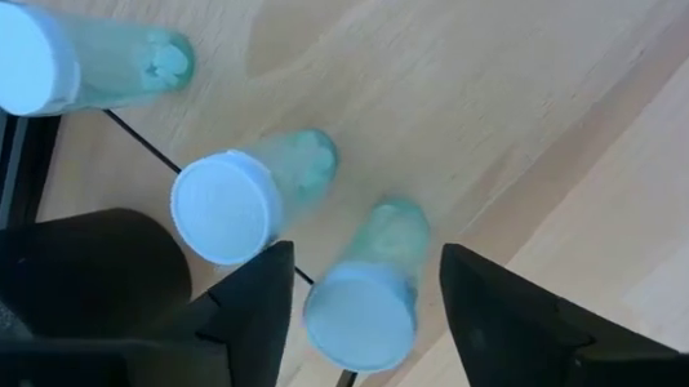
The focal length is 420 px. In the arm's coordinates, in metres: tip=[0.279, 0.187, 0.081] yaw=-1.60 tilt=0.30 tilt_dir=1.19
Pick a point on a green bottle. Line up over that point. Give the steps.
Green bottle: at (359, 307)
Where the gripper would land: (370, 264)
Offset right in the picture ~ 0.001 m
Offset up in the picture ~ -0.002 m
Picture right, in the arm's axes = (cos(yaw), sin(yaw)) = (cos(-1.60), sin(-1.60)) = (-0.029, -1.000)
Picture up, in the arm's axes = (-sin(yaw), cos(yaw)) = (1.000, -0.029)
Move = offset right * picture right + offset up * picture up = 0.001 * (-0.029, -1.000) + (-0.002) * (1.000, -0.029) = (-0.002, -0.001) m
Target = tip + move = (0.279, 0.187) + (-0.002, -0.001) = (0.277, 0.186) m
Distance to move = sqrt((-0.002)**2 + (-0.001)**2) = 0.002 m
Lined up already (within 0.02 m)? 0.002 < 0.02, so yes
